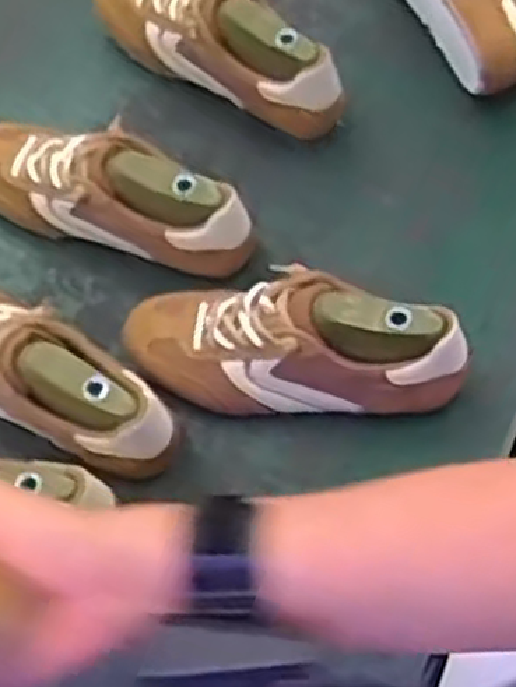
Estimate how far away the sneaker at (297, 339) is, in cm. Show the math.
Opposite edges: (123, 339), (467, 339)
Physical size across the view ≈ 23.4 cm
Apparent size = 467 - 123 = 344 px
Focal length ≈ 990 px
Distance = focal length × physical size / apparent size = 990 × 23.4 / 344 = 67.3 cm
